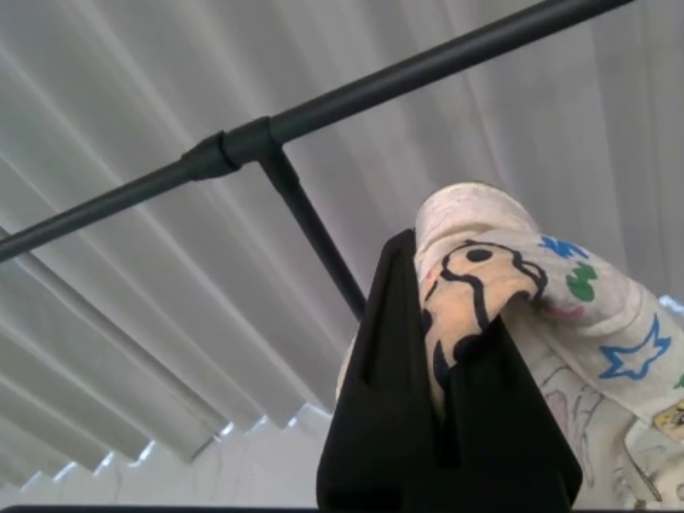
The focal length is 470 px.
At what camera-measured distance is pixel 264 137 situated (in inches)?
14.39

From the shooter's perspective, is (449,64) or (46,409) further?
(46,409)

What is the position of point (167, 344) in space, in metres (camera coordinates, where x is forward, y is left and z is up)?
(1.416, 0.515, -0.261)

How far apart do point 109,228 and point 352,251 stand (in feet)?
1.935

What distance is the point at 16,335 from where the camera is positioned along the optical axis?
4.522ft

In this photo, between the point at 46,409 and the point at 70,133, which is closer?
the point at 70,133

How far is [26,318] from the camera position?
4.442 feet

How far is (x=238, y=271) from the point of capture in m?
1.262

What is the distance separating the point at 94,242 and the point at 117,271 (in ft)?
0.316

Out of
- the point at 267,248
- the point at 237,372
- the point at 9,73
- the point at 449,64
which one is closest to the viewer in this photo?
the point at 449,64

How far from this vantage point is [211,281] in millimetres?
1273

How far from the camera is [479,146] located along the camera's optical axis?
991 millimetres

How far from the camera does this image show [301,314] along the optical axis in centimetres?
137.4

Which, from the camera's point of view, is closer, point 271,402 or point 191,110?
point 191,110

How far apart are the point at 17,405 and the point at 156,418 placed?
463 mm

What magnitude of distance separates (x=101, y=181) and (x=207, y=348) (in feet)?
1.882

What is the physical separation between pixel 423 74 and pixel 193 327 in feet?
3.940

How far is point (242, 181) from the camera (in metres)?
1.084

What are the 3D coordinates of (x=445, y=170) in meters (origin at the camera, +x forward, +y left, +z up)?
(1.032, -0.235, 0.195)

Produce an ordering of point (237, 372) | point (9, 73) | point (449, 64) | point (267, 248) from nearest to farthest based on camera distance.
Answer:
point (449, 64), point (9, 73), point (267, 248), point (237, 372)

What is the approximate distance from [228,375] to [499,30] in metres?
1.375

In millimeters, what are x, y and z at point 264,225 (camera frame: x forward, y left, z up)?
(1171, 190, 76)

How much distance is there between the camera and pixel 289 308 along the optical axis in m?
1.362
